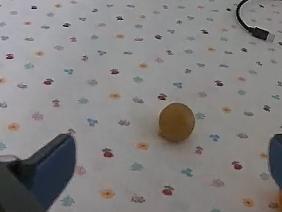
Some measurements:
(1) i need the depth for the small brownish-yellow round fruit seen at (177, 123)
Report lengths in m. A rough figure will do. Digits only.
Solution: 0.25
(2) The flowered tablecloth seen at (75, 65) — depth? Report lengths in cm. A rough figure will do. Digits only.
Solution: 30
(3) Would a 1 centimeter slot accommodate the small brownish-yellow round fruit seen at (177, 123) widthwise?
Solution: No.
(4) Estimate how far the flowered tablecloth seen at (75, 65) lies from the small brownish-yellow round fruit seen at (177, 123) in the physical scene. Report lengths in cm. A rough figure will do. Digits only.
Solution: 10
